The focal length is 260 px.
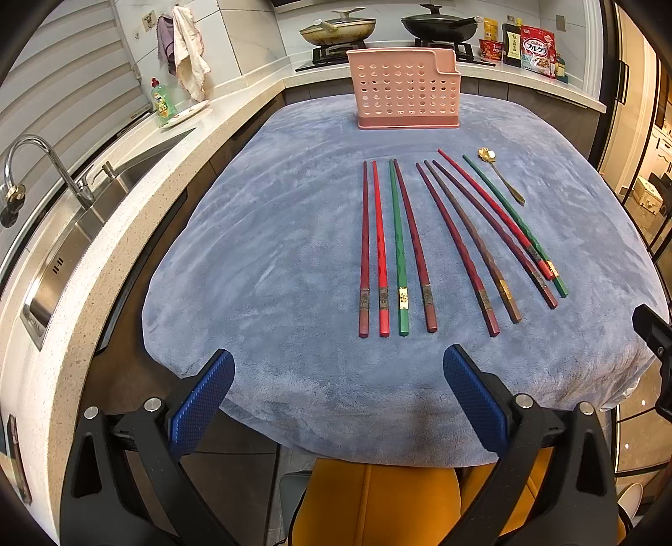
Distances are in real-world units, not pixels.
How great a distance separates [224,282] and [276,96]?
74.2cm

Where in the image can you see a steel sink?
(63, 256)

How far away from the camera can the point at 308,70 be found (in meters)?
0.72

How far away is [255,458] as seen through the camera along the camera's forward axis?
53.4cm

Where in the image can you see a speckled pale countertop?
[105,234]

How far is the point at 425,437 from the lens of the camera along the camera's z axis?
0.15 metres

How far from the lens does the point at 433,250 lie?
0.744ft

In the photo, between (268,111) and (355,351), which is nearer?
(355,351)

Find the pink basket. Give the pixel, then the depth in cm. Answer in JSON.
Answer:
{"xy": [405, 95], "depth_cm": 33.8}

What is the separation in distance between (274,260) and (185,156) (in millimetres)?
293

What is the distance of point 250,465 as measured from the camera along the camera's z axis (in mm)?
510

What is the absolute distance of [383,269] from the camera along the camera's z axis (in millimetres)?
220

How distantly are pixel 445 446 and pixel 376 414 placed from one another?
0.06m

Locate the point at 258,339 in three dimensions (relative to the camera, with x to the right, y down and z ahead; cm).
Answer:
(-6.5, 5.6, 20.3)

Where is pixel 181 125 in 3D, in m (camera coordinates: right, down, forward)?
(-0.486, -0.459, 0.602)

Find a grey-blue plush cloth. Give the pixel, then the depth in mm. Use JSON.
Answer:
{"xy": [261, 261], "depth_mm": 253}

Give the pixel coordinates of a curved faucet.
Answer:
(61, 169)

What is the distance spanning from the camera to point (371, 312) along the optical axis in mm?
202

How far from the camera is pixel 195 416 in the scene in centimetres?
7.0

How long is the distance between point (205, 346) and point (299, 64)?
4.262ft

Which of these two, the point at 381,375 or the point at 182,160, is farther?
the point at 182,160

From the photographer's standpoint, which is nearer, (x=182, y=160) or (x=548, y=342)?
(x=548, y=342)
